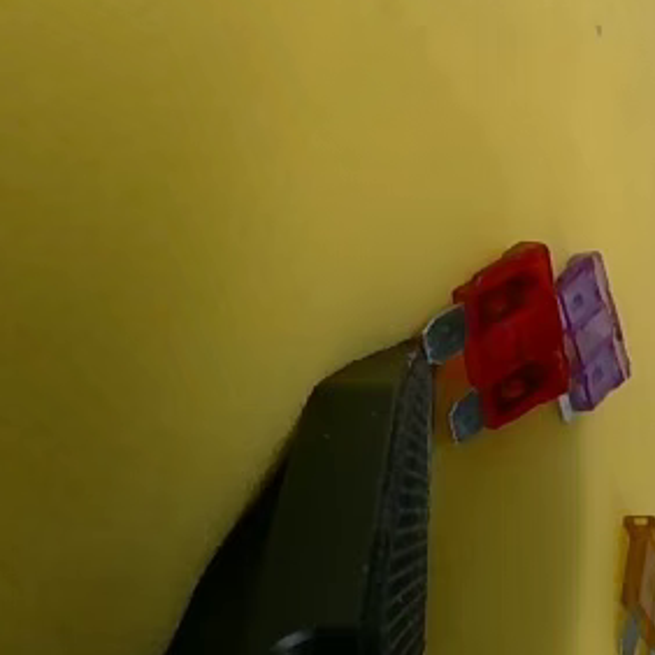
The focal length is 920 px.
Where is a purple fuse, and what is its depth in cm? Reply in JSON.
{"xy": [588, 333], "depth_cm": 12.2}
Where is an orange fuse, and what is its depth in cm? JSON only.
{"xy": [651, 588], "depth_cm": 13.5}
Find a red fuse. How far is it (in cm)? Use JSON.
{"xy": [514, 337], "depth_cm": 10.5}
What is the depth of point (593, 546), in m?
0.12
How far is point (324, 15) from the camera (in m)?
0.10
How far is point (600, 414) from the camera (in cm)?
13.8
